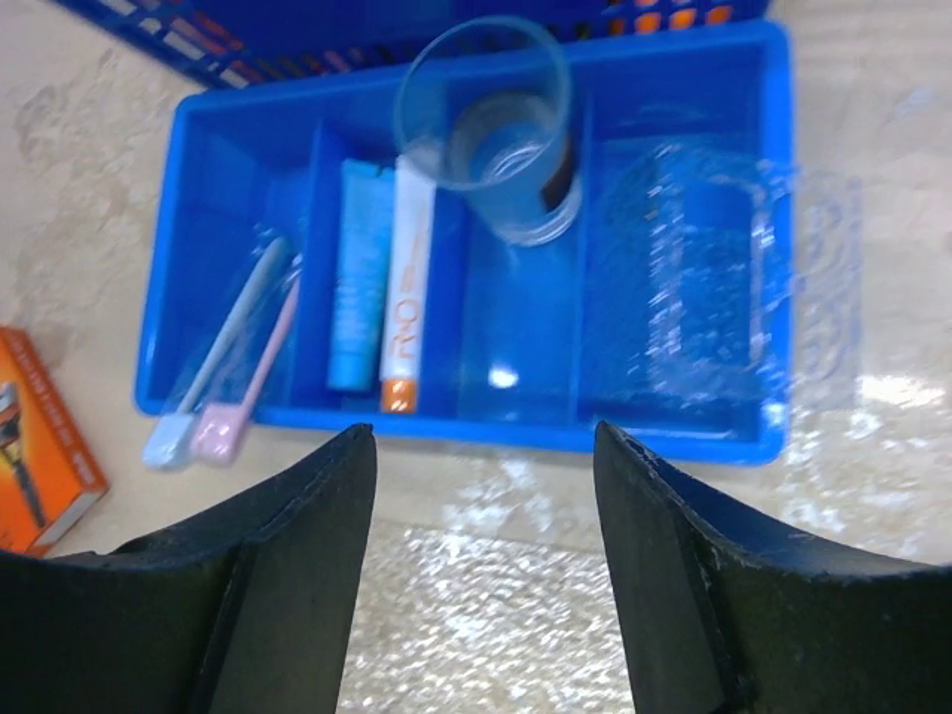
What is the Euclidean distance from the gripper fingertips to the orange box @ <51, 476>? In millimetres, please. Answer: Something like 437 mm.
What is the distance that the fingertips are from the blue bin @ <537, 330>? In millimetres, please. Answer: Estimated at 211 mm.
My fingers vs the toothpaste @ <402, 350>: how far apart, left to right? In millimetres, please. Answer: It comes to 49 mm to the left.
